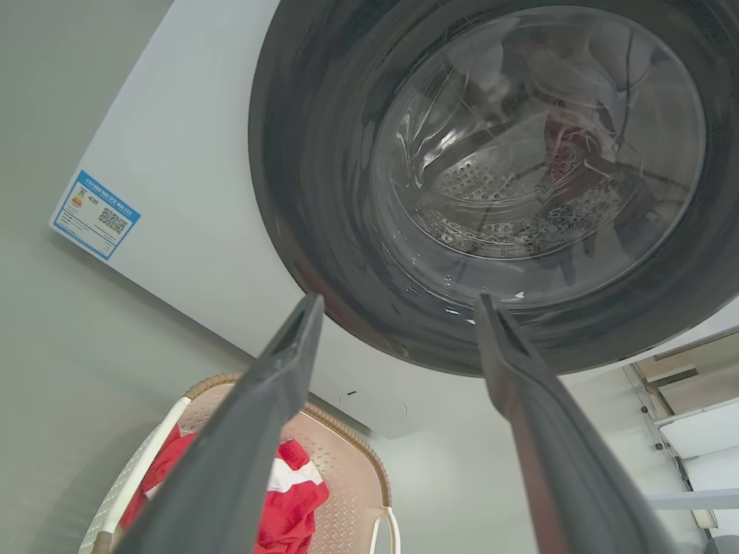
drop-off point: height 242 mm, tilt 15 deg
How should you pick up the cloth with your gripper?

Pinch a raised fold of the fabric between your fingers and lift slowly so it doesn't snag on the rim.

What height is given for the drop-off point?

242 mm

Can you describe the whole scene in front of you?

Your two grey gripper fingers point toward a white front-loading washing machine with a dark ring around its round, clear door. Beside it on a pale floor is a light-coloured basket holding red and white fabric. A blue and white label with a QR code is stuck to a corner of the machine.

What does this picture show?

It shows a gripper in front of a white washing machine, with a basket of red and white cloth next to it.

Check whether the basket at (356,476) lies at a greater depth than the surface at (49,395).

Yep

